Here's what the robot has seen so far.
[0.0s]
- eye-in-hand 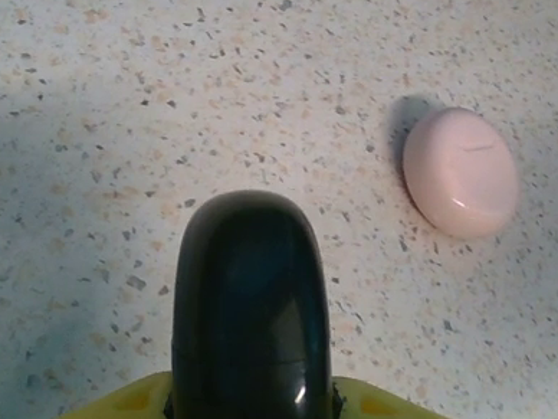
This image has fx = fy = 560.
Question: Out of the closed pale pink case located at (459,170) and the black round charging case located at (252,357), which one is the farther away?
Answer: the closed pale pink case

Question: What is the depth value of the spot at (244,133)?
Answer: 17.7 centimetres

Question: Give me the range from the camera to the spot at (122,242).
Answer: 14.4 centimetres

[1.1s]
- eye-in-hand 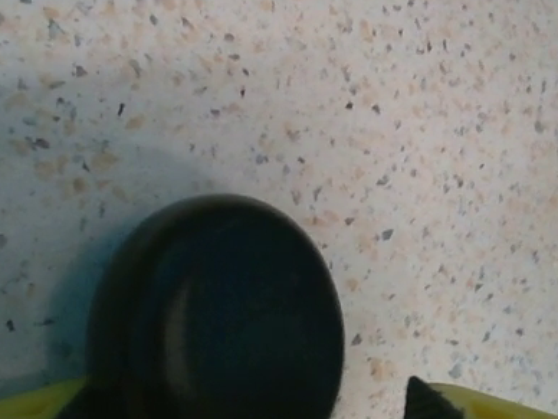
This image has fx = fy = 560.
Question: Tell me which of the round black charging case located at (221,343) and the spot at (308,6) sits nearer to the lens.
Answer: the round black charging case located at (221,343)

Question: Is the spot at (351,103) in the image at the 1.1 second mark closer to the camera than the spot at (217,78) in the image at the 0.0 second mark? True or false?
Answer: true

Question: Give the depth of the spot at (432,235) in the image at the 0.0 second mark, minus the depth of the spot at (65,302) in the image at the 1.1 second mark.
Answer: 11.3 centimetres

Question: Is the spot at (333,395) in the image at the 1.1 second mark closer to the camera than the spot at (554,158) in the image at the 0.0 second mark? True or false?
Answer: true

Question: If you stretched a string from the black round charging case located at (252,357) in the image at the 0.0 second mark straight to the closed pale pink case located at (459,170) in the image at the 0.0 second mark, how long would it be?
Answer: 15.0 centimetres

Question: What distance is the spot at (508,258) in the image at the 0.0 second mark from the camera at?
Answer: 22.8 centimetres

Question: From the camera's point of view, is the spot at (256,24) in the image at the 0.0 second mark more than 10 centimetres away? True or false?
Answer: true

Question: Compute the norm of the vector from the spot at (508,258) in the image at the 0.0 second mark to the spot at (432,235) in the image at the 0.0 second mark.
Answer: 4.2 centimetres

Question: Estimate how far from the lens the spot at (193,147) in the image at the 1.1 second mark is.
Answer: 11.3 centimetres

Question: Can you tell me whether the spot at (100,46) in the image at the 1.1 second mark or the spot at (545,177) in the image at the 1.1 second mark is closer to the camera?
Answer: the spot at (100,46) in the image at the 1.1 second mark

